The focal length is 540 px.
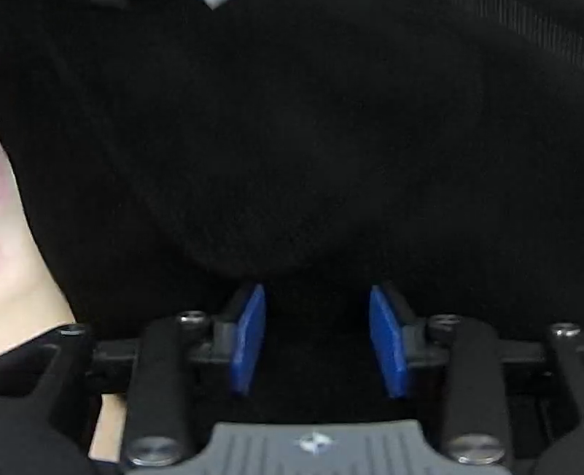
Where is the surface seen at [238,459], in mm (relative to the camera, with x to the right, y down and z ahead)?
(-7, 27, 60)

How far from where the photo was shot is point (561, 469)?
0.054 metres

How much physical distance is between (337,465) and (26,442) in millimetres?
39

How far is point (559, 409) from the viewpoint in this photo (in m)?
0.070

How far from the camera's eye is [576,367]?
74mm

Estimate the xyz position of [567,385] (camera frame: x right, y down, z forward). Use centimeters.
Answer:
(4.1, 2.4, 7.1)

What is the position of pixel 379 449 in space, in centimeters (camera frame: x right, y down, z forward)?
(1.0, 2.6, 6.1)

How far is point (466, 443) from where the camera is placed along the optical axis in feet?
0.200

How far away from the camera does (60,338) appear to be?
0.286ft

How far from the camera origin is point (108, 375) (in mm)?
85

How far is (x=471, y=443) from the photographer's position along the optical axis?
0.061 meters

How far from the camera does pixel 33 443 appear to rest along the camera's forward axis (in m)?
0.059

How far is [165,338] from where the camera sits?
8.9 cm

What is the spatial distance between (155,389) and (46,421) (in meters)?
0.017
